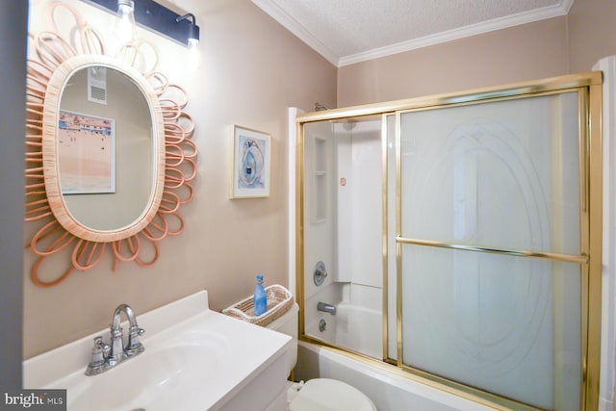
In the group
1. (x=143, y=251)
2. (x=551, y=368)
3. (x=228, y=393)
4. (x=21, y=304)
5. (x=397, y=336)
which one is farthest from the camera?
(x=397, y=336)

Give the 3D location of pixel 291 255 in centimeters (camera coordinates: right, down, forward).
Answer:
(-12, 35, 192)

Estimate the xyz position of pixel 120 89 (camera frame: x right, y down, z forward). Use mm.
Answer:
(-670, -413, 991)

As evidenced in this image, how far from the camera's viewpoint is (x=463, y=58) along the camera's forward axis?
6.59ft

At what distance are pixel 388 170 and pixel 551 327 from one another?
1.09 metres

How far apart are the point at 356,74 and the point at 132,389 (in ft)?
8.21

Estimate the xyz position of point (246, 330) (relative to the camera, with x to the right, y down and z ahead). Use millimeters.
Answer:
(-248, 508, 1124)

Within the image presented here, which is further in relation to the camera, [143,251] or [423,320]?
[423,320]

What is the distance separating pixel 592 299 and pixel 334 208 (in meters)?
1.57

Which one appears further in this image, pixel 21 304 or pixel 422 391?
pixel 422 391

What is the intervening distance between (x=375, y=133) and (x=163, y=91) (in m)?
1.64

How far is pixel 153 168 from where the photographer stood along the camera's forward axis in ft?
3.55

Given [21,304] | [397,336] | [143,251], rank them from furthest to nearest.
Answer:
[397,336], [143,251], [21,304]

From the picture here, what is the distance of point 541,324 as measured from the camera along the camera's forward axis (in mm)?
1321

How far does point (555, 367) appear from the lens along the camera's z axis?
129 cm

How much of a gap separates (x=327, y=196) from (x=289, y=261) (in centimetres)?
64

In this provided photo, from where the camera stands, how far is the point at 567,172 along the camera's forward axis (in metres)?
1.24

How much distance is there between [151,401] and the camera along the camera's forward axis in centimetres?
89

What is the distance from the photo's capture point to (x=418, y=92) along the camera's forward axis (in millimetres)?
2164

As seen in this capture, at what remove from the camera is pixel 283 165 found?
1.84 m

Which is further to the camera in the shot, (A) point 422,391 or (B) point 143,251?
(A) point 422,391

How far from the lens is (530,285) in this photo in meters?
1.34

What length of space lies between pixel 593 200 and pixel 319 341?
5.42 ft
